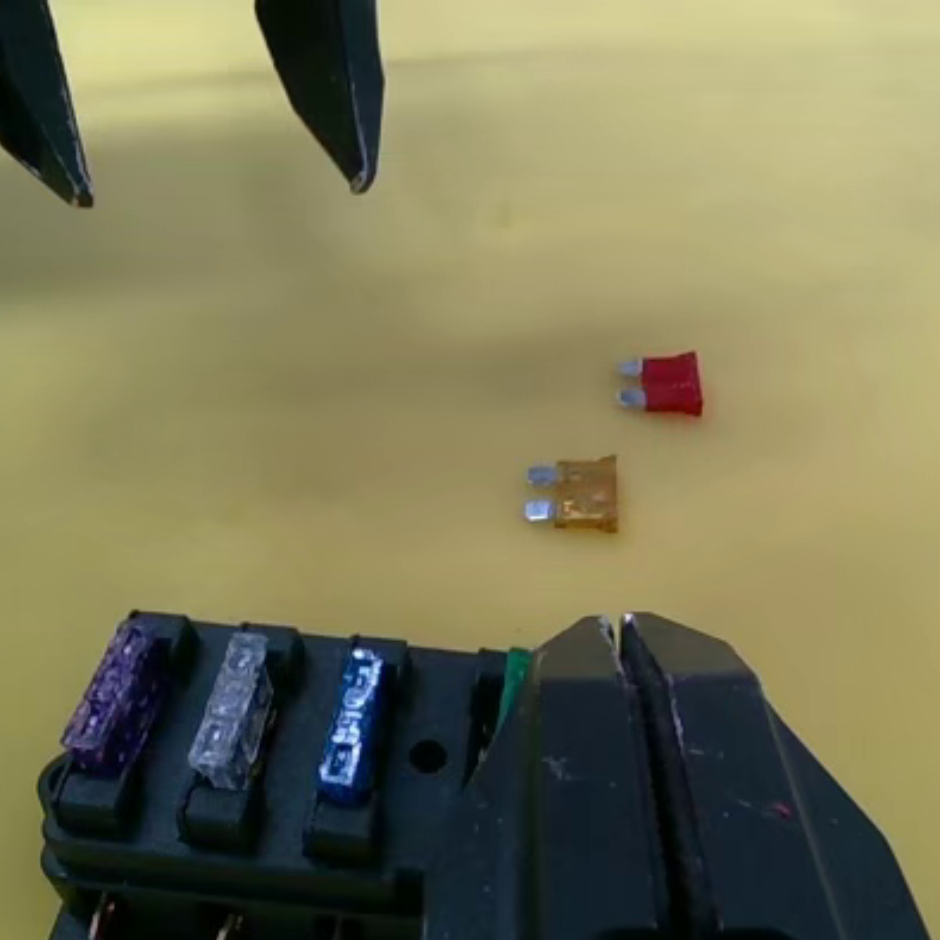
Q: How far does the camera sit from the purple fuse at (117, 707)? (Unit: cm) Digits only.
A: 12
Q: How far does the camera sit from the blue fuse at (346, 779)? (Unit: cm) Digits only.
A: 11
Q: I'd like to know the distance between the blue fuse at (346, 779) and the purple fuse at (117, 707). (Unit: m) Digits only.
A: 0.03
